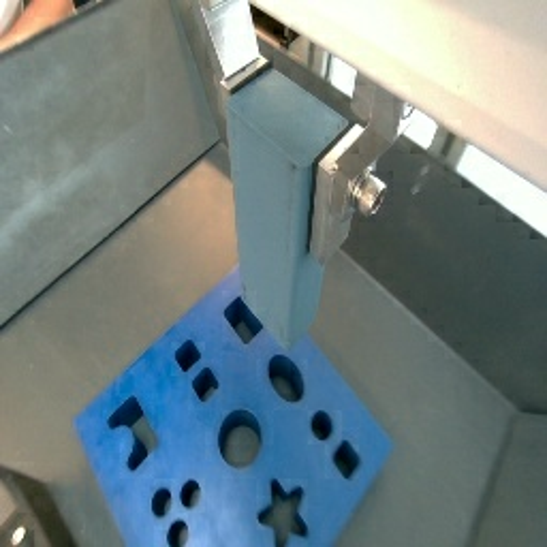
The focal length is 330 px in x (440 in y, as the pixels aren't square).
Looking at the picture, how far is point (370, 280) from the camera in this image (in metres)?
0.468

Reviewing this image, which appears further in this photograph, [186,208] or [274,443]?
[186,208]

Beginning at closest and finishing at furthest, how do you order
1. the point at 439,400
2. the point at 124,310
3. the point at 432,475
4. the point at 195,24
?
1. the point at 432,475
2. the point at 439,400
3. the point at 124,310
4. the point at 195,24

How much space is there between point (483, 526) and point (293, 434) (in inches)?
8.17

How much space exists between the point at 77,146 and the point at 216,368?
317 millimetres

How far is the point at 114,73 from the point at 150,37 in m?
0.074

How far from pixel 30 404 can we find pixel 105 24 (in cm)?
39.9

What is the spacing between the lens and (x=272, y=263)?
15.0 cm

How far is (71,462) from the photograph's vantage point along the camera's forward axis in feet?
1.179

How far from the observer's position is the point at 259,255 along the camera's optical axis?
156 mm

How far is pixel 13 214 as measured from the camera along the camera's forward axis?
0.429 metres

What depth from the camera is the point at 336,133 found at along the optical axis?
0.370 ft

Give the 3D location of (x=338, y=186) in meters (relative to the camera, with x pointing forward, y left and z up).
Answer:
(0.107, -0.023, 0.021)

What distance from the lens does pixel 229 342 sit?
37.1 centimetres

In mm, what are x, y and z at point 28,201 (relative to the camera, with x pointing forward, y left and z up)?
(437, 316, 71)

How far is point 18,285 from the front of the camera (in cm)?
43.3

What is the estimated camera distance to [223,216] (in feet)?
1.674

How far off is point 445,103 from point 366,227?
379 millimetres

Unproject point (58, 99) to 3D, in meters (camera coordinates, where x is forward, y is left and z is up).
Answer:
(0.451, 0.285, 0.178)

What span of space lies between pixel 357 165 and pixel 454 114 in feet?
0.115

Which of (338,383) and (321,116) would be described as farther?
(338,383)

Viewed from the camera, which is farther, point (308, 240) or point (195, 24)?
point (195, 24)

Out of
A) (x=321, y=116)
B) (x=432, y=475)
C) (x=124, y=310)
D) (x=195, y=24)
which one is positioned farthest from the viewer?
(x=195, y=24)
